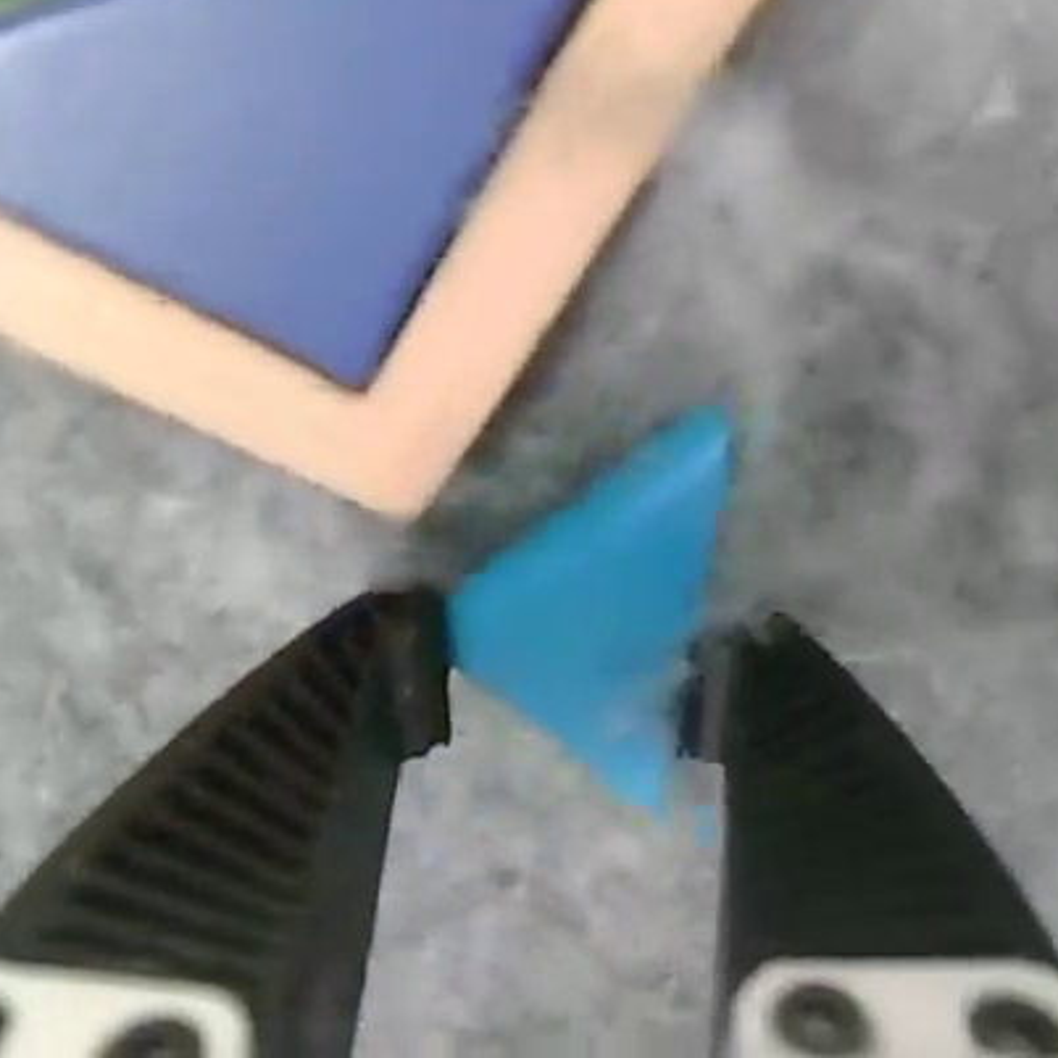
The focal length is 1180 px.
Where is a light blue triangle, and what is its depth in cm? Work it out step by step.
Position in the image: (588, 614)
Edge pixels: (479, 570), (699, 611)
Size in the image = √((699 − 479)² + (611 − 570)²) = 224 px
True size ≈ 2.2 cm
Distance from the camera = focal length × true size / size in the image = 1180 × 2.2 / 224 = 11.6 cm
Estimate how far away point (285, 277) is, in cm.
9.6
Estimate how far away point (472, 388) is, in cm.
10.0
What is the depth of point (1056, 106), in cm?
9.7
